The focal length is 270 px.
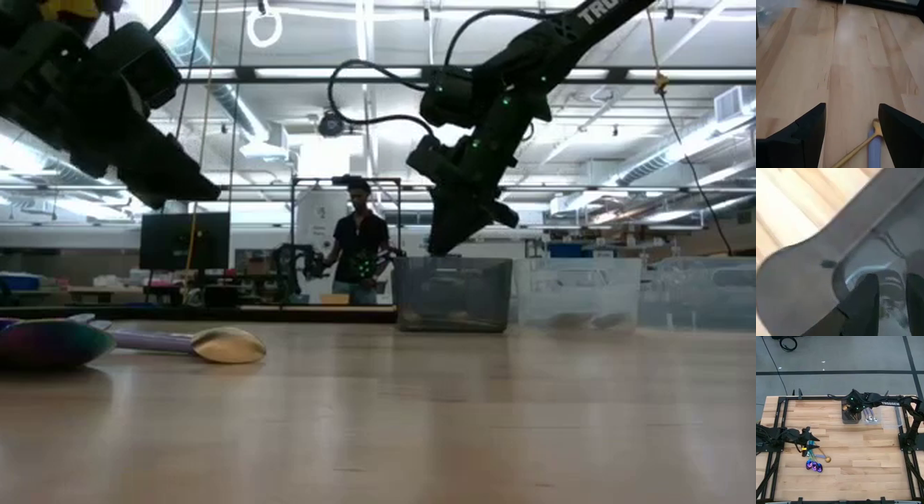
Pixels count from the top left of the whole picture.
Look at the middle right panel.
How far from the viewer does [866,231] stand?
0.676 ft

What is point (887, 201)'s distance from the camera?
0.663 ft

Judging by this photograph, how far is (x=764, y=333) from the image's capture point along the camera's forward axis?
229mm

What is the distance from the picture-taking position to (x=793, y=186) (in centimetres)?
22.9

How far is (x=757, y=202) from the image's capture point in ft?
0.784

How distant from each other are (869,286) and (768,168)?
0.601 ft

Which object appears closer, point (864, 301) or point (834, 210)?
point (864, 301)

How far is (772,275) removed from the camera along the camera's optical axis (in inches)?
9.03

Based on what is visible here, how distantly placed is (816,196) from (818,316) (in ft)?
0.309

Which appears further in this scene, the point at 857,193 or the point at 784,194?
the point at 784,194

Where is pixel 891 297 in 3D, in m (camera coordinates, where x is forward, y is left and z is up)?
(0.197, -0.038, -0.033)

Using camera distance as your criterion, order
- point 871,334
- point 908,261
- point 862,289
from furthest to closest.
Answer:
1. point 908,261
2. point 862,289
3. point 871,334

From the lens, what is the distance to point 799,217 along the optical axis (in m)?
0.225

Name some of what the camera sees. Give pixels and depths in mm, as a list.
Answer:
- dark bin (796, 277): 223 mm

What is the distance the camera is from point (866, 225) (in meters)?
0.206

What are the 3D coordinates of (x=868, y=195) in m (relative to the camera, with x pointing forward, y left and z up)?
(0.207, -0.023, 0.044)

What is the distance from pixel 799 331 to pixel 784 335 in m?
0.013
